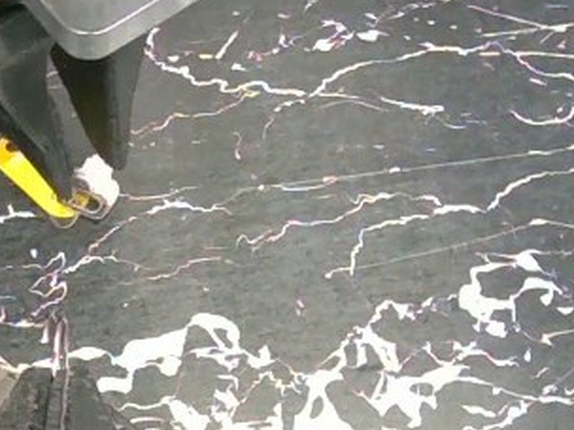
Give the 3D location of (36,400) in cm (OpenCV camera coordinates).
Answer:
(-3.7, 2.7, 11.5)

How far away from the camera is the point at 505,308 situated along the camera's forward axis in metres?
0.361

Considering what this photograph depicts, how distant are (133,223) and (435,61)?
161 millimetres

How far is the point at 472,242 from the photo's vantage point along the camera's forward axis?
37.1 cm

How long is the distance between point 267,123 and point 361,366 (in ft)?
0.377

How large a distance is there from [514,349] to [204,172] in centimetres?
14.5

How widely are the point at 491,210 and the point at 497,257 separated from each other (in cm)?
2.2

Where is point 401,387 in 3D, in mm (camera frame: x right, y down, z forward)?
(43, 69, 338)

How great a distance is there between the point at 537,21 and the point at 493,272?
0.132 metres

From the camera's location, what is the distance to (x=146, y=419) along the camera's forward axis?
0.311 metres

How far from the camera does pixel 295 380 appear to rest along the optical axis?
330 millimetres

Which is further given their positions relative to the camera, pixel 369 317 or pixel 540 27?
pixel 540 27

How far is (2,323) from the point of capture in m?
0.314

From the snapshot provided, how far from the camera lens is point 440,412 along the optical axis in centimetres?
33.6

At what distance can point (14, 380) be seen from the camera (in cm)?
30.6

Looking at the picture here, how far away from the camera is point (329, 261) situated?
1.163 ft

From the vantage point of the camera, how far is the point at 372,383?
1.102 ft

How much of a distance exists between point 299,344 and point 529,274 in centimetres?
10.3

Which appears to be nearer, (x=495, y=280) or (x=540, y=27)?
(x=495, y=280)

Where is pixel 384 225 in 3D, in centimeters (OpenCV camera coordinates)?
(3.9, 0.5, 36.6)
